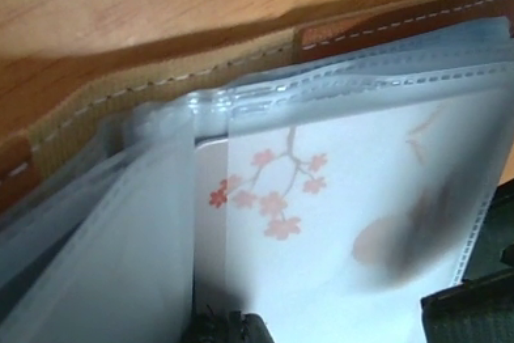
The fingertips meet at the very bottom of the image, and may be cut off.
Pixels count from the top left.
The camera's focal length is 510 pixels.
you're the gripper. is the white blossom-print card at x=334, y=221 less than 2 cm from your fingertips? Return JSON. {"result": false}
